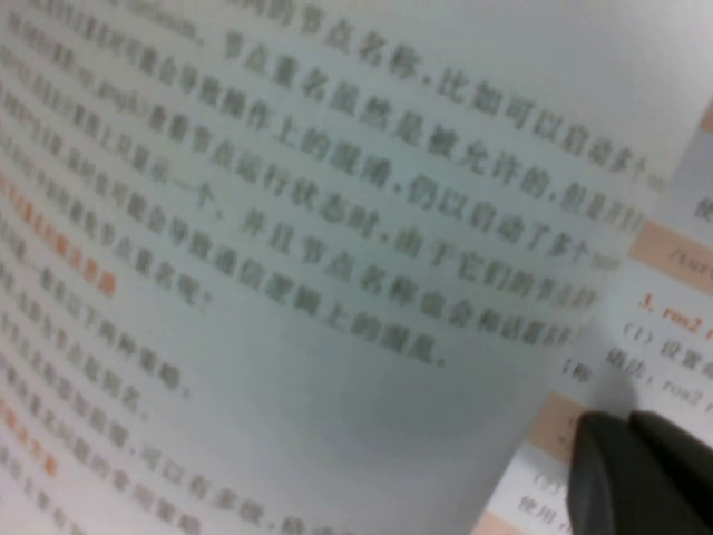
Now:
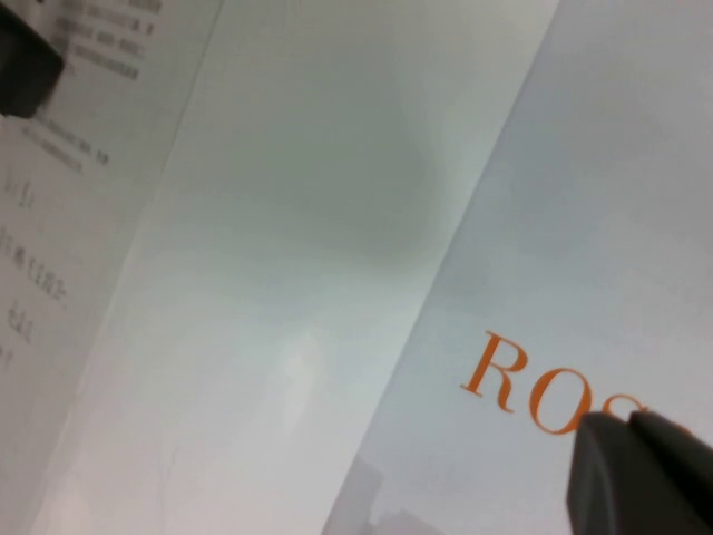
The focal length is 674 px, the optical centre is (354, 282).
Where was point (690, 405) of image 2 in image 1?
out of view
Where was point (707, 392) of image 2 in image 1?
out of view
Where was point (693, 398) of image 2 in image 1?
out of view
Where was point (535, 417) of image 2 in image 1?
out of view
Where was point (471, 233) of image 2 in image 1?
out of view
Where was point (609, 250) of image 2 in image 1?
out of view
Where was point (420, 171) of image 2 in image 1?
out of view
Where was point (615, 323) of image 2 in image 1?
out of view
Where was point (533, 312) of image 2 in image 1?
out of view
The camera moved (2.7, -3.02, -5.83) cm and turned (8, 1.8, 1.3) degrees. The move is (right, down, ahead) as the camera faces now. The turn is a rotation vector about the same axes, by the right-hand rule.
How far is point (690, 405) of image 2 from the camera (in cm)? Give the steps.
Match in image 1: out of view, so can't triangulate
Estimated depth ≈ 17.1 cm
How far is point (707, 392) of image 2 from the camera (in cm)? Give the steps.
Match in image 1: out of view, so can't triangulate
Estimated depth ≈ 17.0 cm
